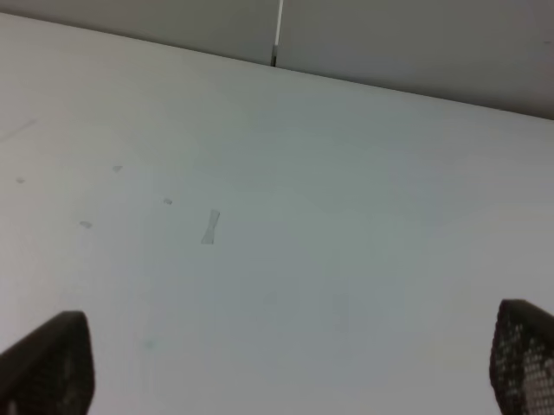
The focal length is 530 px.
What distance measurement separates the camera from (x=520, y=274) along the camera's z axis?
19.45 inches

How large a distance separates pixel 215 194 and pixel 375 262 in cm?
16.4

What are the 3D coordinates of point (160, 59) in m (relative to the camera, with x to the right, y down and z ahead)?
(-0.146, -0.186, 0.656)

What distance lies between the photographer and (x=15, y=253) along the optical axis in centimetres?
43.6

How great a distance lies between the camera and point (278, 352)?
40.8 centimetres

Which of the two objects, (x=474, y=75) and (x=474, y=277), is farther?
(x=474, y=75)

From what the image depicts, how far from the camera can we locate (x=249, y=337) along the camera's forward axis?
41.3cm

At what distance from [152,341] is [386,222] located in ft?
0.812

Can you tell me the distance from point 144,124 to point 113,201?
0.115 metres

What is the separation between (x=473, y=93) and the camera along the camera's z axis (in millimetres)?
696

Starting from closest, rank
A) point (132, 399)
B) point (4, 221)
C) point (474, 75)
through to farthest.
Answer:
point (132, 399) < point (4, 221) < point (474, 75)

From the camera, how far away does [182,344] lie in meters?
0.403

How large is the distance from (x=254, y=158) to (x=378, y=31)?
0.238 metres

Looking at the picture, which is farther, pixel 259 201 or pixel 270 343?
pixel 259 201

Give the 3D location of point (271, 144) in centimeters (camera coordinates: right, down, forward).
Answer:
(-0.8, -7.0, 57.3)

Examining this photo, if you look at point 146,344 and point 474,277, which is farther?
point 474,277

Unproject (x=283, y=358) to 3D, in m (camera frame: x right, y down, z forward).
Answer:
(0.004, 0.114, 0.405)

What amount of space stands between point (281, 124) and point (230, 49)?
0.160m

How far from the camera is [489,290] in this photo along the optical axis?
18.74 inches

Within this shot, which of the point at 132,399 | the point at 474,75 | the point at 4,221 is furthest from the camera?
the point at 474,75

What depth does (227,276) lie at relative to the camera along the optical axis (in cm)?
44.9

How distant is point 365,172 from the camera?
56.3 cm

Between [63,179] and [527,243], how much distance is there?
1.477ft
